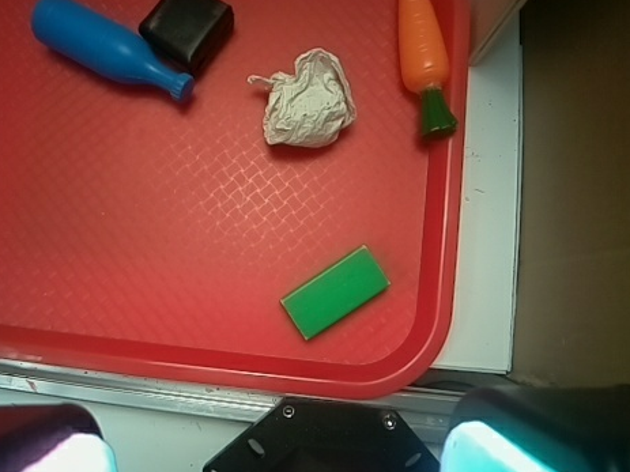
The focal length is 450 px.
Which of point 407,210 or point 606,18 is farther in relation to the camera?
point 407,210

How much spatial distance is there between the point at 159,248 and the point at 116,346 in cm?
7.1

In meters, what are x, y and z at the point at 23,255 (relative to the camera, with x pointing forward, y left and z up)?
(0.283, 0.198, -0.012)

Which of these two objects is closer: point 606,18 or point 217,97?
point 606,18

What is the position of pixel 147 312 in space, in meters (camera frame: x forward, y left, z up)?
(0.286, 0.111, -0.050)

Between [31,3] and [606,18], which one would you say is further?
[31,3]

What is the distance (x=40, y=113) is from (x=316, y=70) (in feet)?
0.64

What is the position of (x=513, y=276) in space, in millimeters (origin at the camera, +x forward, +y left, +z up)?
(316, -136, -28)

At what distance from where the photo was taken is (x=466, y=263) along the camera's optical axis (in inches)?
12.38

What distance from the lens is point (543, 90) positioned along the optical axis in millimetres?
306

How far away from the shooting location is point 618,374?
0.703 ft

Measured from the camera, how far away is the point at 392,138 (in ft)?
1.05

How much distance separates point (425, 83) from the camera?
12.20 inches

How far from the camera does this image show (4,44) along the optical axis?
0.30 meters

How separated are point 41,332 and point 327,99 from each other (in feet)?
0.79

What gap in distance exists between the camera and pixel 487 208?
0.32 meters

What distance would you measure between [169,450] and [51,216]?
7.00 inches

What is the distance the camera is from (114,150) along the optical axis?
29.9 centimetres

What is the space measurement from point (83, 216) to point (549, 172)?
0.30 meters

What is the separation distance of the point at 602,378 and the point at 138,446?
273mm

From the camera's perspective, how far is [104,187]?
0.29 metres
